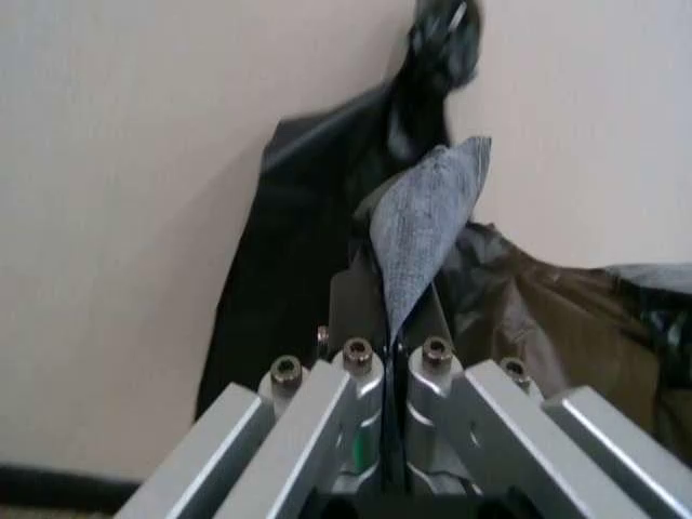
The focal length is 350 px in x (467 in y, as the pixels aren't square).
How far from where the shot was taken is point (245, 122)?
14.18 inches

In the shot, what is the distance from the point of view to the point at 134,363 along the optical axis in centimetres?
42.7

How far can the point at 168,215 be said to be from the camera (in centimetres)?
37.3

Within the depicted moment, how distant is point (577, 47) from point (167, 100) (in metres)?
0.476

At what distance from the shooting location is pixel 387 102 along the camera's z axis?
337 millimetres

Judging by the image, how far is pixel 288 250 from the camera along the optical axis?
340mm

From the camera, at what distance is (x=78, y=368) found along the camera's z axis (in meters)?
0.414

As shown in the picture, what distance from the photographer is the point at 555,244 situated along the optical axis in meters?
0.536

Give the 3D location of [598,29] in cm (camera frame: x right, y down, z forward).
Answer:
(31.3, -21.4, 42.6)

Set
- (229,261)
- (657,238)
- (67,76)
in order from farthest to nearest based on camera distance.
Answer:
(657,238)
(229,261)
(67,76)

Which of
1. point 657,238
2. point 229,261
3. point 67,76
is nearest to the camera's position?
point 67,76

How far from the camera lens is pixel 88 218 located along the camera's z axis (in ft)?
1.167

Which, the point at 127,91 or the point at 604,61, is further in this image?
the point at 604,61

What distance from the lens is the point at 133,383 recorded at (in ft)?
1.434

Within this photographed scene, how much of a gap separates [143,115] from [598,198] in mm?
608

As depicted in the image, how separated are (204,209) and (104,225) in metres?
0.101

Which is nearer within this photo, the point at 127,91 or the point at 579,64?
the point at 127,91

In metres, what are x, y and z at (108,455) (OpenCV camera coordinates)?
(-0.316, 0.195, 0.465)

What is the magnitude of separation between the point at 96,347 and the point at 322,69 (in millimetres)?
355

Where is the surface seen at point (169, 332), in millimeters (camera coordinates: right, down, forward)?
(-211, 64, 421)

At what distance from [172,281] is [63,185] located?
123 mm

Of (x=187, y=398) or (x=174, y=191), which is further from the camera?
(x=187, y=398)

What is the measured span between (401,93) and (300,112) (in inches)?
4.19
